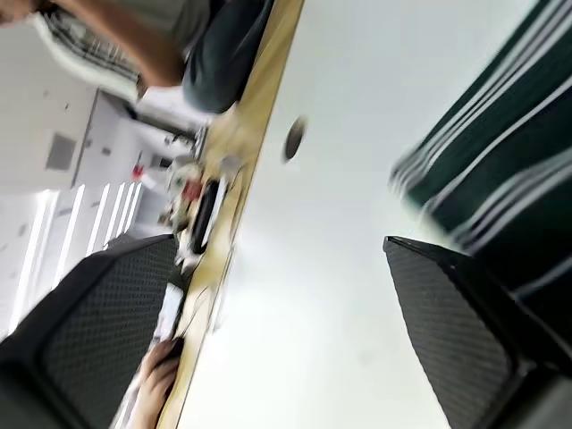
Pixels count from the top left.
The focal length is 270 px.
From the camera, how far is pixel [541, 148]? I need it in cm.
8.1 cm
So how far away from us is pixel [462, 156] in this picture? I need it in cm.
10.5 cm
Compare the depth of pixel [505, 416] and pixel [453, 255]. Which is farther?
pixel [453, 255]
Need depth of pixel [481, 273] from the camera. I need it in cm.
7.5 cm
Depth estimate for pixel [470, 288], please. I need it in cm.
6.9 cm
